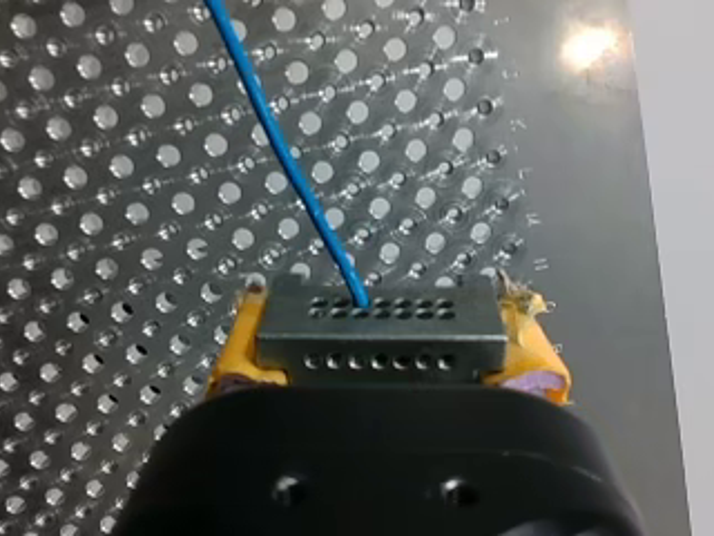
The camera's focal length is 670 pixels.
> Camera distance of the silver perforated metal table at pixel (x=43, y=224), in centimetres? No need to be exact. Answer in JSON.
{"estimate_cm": 29}
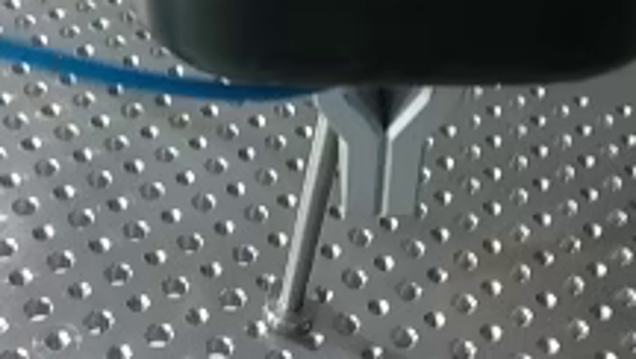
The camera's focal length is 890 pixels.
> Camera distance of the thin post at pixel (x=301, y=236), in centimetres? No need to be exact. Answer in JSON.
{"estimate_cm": 28}
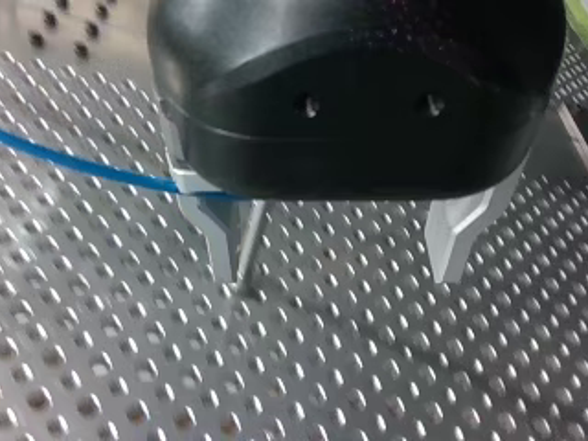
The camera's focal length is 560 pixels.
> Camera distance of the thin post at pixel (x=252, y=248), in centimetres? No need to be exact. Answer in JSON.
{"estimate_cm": 28}
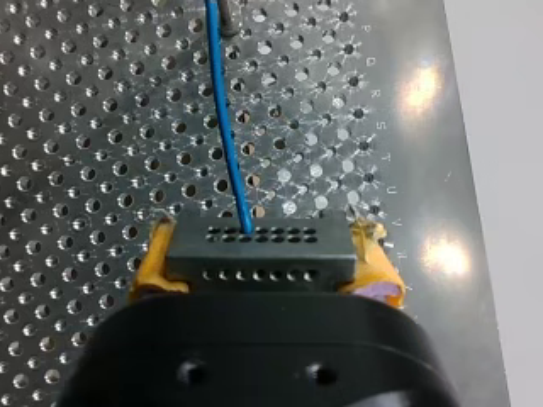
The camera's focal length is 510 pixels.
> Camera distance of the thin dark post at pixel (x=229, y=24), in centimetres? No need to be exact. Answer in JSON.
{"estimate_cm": 32}
